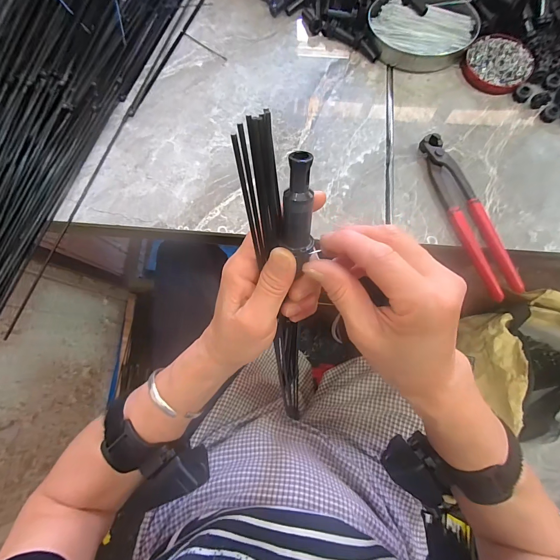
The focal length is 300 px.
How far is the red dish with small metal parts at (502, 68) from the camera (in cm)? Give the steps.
Edges: (461, 64), (534, 64)
Actual size ≈ 9.5 cm
Apparent size = 534 − 461 = 73 px
Depth = focal length × actual size / apparent size = 300 × 9.5 / 73 = 39.0 cm
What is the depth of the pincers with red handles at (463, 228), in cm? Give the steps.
Edges: (431, 134), (514, 292)
Actual size ≈ 20.5 cm
Apparent size = √((514 − 431)² + (292 − 134)²) = 178 px
Depth = focal length × actual size / apparent size = 300 × 20.5 / 178 = 34.6 cm
